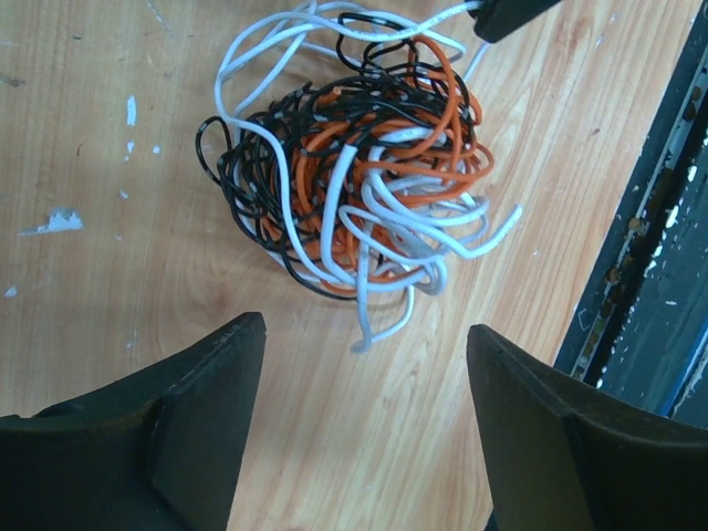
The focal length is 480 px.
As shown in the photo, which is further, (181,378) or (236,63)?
(236,63)

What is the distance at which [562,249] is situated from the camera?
22.3 centimetres

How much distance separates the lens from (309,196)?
133 millimetres

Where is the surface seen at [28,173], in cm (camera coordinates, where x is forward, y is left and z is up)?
(14.7, 10.0, 2.8)

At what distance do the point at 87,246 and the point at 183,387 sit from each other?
94 mm

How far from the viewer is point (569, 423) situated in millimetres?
73

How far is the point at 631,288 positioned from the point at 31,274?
273 mm

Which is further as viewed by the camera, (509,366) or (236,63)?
(236,63)

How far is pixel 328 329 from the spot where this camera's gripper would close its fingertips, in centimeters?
5.0

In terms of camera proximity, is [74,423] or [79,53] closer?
[74,423]

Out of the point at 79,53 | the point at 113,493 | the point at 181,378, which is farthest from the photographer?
the point at 79,53

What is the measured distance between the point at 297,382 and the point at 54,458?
151 mm

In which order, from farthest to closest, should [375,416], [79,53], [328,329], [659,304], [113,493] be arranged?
[659,304] > [375,416] > [328,329] > [79,53] > [113,493]

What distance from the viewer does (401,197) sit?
0.131m

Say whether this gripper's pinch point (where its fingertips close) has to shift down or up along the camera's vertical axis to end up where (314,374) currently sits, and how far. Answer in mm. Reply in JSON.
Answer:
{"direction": "down", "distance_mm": 26}

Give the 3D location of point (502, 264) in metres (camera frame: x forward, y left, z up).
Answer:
(0.215, -0.067, 0.000)

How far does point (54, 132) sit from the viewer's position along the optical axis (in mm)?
146

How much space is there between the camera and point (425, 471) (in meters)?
0.240

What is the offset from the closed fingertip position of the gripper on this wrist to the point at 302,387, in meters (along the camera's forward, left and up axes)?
(0.052, 0.025, -0.032)

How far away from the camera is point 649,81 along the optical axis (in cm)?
21.0

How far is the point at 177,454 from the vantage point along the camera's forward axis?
0.085m

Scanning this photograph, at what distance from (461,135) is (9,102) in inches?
5.18

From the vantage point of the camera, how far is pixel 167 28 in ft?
0.483

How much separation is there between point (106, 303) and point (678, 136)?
0.871ft

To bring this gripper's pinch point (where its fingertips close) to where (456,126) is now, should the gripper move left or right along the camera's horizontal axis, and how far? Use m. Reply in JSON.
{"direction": "right", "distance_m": 0.024}

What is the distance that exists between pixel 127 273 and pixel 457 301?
0.439 ft

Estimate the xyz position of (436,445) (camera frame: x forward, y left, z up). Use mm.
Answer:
(236, -41, -90)
